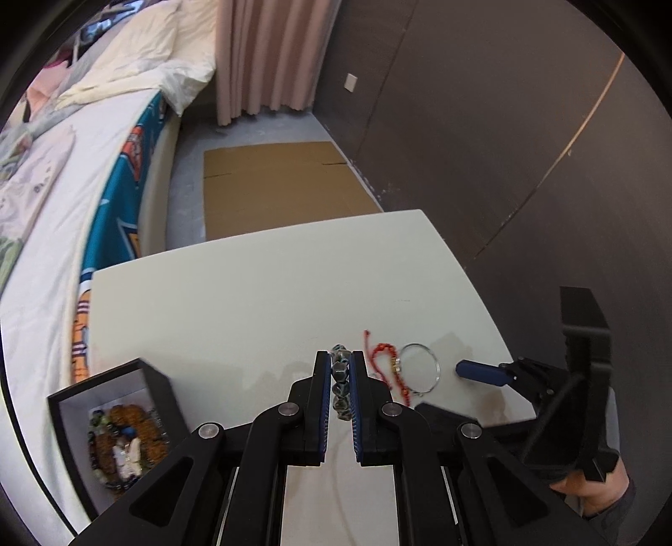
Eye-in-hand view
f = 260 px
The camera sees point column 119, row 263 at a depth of 27.4 cm.
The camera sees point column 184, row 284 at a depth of 21.7 cm.
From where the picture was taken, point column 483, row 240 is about 62.8 cm away.
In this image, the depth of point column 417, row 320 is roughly 25.9 cm.
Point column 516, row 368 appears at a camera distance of 19.5 cm.
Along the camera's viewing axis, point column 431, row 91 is 60.8 cm out.
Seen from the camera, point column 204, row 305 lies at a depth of 21.3 cm.
